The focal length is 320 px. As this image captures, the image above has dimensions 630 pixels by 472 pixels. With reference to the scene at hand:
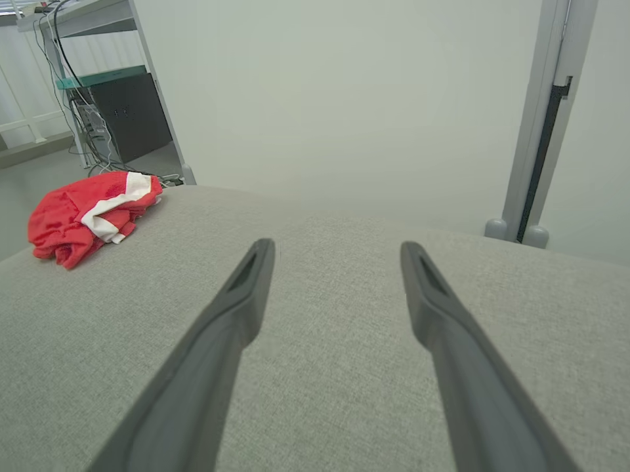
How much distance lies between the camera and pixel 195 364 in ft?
0.221

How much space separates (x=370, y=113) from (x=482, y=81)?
8.54 inches

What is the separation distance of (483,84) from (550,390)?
0.491 meters

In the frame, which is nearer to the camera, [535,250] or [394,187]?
[535,250]

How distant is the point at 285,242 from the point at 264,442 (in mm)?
221

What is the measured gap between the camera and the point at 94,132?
1839 mm

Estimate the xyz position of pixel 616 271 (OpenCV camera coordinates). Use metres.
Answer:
(0.301, 0.036, 0.289)

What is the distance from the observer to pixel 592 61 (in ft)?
1.340

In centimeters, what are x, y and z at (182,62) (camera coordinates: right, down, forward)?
(-36.0, -47.3, 88.5)

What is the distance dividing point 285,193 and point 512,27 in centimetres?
62.8

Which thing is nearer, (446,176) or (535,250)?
(535,250)

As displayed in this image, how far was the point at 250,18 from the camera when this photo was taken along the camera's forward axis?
700mm

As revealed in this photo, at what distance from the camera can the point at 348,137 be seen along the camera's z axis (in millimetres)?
704

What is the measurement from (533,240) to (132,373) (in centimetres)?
64.8

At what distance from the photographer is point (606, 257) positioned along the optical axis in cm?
51.5

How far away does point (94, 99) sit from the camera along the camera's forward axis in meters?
1.722

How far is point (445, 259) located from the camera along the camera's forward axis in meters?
0.325

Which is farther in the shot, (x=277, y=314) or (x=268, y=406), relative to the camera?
(x=277, y=314)

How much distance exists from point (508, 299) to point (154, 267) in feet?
1.185

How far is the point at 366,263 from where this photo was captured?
329 millimetres

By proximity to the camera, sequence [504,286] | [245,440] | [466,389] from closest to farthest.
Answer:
[466,389]
[245,440]
[504,286]

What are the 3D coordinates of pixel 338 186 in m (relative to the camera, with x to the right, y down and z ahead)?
(0.059, -0.124, 0.789)

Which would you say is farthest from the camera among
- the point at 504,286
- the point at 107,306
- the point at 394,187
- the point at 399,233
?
the point at 394,187
